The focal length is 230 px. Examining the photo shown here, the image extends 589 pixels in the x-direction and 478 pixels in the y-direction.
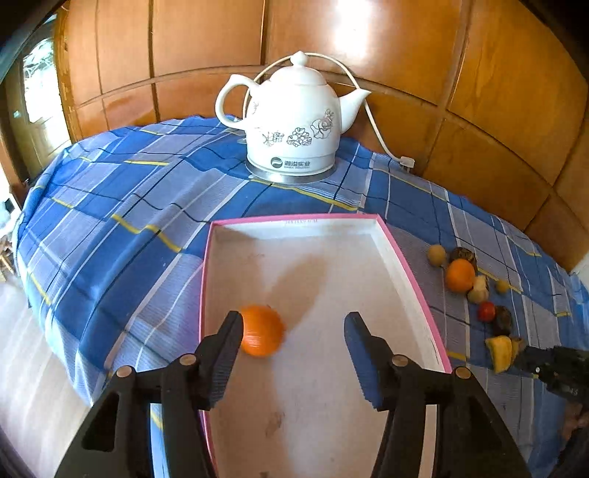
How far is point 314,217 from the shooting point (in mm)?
239

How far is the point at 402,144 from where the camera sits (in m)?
0.399

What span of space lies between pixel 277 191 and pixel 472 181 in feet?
1.468

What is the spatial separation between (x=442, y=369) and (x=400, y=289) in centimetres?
9.4

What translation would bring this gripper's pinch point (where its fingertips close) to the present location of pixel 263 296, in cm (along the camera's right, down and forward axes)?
(-2.6, 0.2, 7.2)

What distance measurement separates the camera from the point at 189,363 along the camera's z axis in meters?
0.072

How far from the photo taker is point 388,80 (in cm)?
31.0

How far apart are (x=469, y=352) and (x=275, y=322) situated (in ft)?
0.716

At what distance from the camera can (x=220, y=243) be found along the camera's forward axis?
22.8 centimetres

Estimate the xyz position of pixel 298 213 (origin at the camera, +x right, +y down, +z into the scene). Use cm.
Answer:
(0.7, -5.5, 28.1)

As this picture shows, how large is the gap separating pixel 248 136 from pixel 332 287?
257mm

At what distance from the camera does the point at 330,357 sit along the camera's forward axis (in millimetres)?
171

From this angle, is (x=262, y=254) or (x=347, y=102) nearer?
(x=262, y=254)

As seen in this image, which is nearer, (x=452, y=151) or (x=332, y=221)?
(x=332, y=221)

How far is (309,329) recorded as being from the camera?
187 millimetres

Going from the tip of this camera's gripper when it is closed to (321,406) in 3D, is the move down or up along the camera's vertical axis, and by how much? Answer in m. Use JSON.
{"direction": "down", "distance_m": 0.080}

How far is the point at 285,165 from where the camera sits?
1.014ft

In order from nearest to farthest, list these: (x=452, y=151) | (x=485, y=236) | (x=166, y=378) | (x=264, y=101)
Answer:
(x=166, y=378)
(x=264, y=101)
(x=485, y=236)
(x=452, y=151)

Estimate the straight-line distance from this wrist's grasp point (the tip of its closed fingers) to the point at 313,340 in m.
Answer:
0.064

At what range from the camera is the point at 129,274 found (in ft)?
0.611

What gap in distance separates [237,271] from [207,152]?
263 mm

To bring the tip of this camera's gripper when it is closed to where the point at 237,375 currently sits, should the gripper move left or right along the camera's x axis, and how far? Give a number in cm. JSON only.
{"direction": "left", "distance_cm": 4.3}

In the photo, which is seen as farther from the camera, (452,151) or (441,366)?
(452,151)

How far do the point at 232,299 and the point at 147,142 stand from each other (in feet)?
1.690

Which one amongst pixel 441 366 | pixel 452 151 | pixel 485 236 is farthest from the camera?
pixel 452 151

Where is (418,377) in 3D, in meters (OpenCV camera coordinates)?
(0.044, 0.042, 0.061)

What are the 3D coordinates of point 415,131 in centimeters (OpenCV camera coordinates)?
(25.6, -25.9, 36.7)
